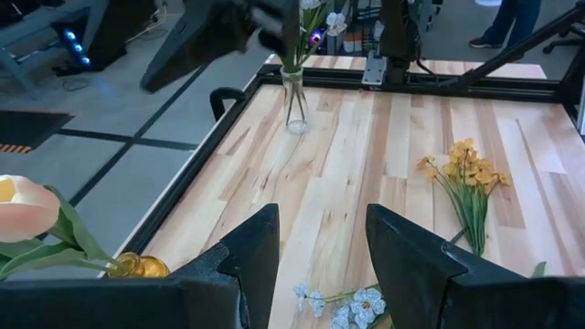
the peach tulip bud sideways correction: 14.6 cm left
